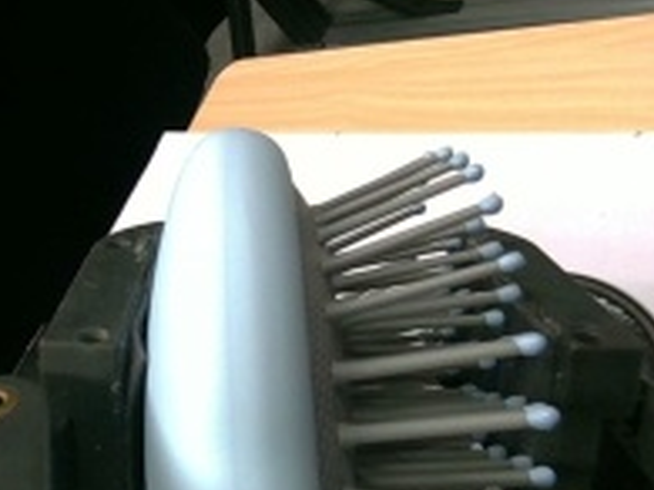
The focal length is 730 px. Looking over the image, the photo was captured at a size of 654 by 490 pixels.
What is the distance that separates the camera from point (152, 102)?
1.553m

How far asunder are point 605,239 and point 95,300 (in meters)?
0.334

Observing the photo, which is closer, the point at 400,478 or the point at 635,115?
the point at 400,478

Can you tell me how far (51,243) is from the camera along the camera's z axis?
4.436 feet

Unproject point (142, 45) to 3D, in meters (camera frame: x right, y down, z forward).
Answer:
(-0.395, -0.426, 1.514)

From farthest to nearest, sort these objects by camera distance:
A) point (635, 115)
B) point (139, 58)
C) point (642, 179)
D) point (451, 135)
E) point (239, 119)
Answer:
1. point (139, 58)
2. point (239, 119)
3. point (451, 135)
4. point (635, 115)
5. point (642, 179)

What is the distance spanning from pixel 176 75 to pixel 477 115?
1.240m

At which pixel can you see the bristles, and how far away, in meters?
(427, 387), 0.087 meters

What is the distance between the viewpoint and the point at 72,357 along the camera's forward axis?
0.227ft

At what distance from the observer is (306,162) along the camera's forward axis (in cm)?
52.4

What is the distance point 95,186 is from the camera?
1.434m

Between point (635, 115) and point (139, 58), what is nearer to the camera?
point (635, 115)

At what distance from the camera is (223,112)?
0.657m

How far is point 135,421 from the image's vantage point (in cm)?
7.3

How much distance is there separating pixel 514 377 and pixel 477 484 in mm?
12

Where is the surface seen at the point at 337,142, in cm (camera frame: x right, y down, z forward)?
(0.5, -7.2, 51.6)

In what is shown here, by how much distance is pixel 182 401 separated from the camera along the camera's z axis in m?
0.067
